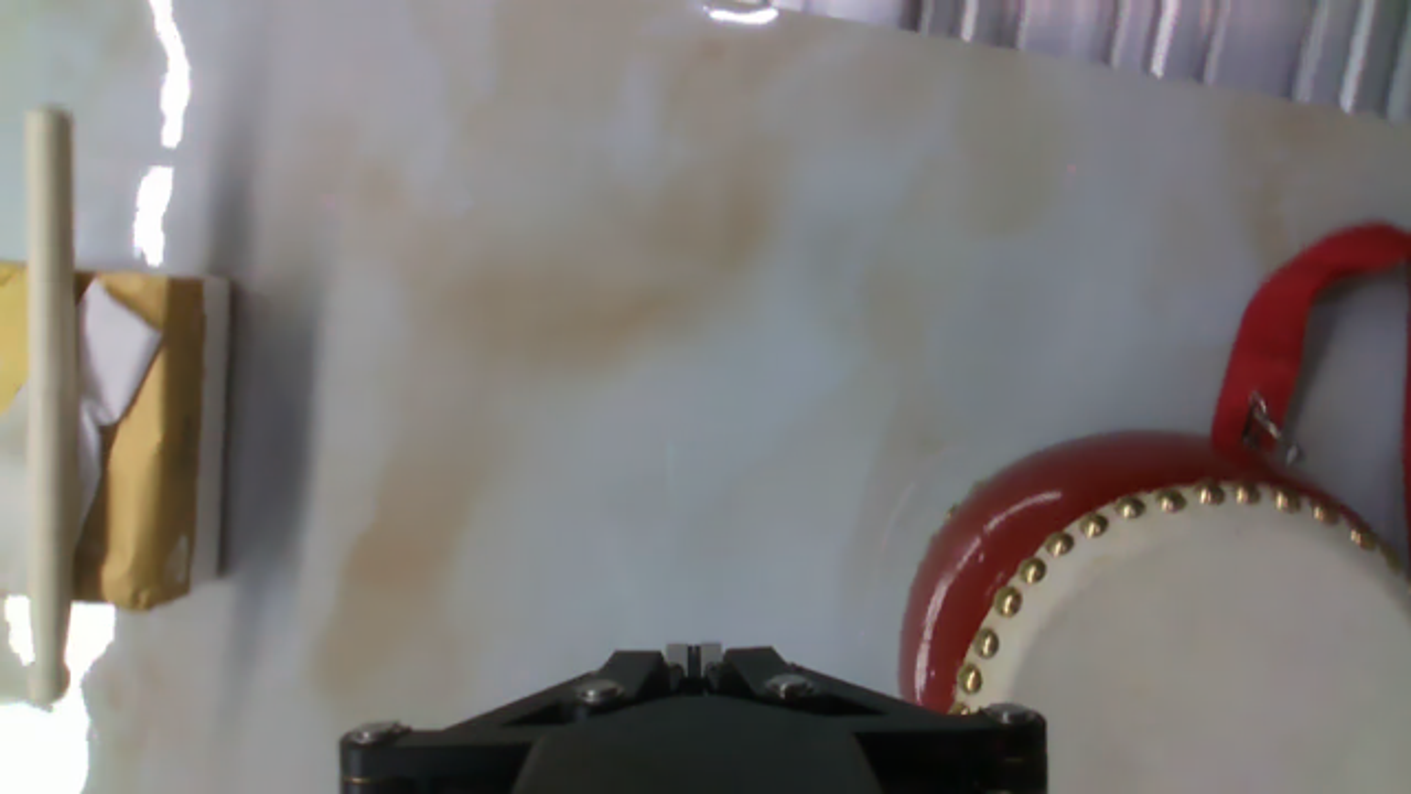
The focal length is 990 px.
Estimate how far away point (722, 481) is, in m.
0.421
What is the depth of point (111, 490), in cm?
37.4
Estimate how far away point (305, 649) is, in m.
0.434
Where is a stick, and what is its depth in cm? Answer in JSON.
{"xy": [47, 122], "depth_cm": 35.1}
